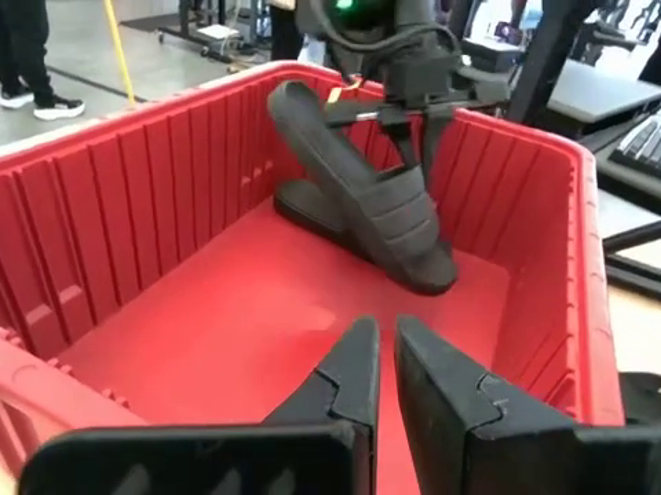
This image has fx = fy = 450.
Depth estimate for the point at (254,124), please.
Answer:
59.6 cm.
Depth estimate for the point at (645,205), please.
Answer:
86.0 cm.
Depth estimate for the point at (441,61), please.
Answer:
38.6 cm.
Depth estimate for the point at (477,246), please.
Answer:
63.3 cm.
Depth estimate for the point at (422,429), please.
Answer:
8.0 cm.
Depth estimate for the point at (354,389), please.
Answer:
6.7 cm.
